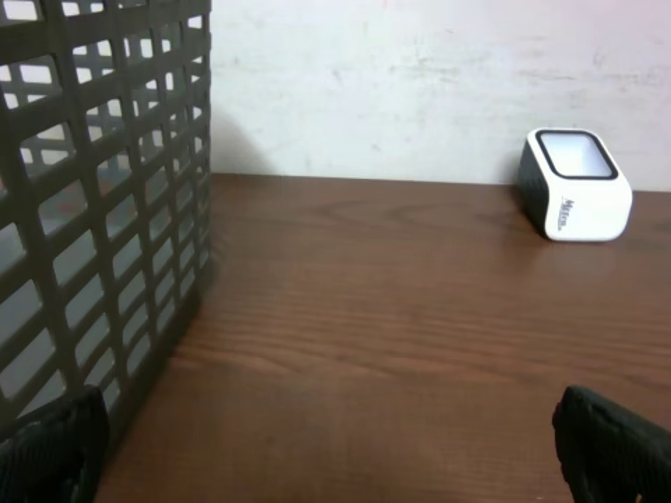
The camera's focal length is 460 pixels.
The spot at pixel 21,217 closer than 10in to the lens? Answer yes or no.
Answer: Yes
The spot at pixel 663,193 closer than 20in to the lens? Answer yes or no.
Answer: No
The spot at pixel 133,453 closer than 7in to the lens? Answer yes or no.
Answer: No
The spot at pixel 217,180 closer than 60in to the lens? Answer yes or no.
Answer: Yes
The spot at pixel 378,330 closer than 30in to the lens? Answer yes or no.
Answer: Yes
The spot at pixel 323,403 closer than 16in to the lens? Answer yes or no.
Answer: Yes
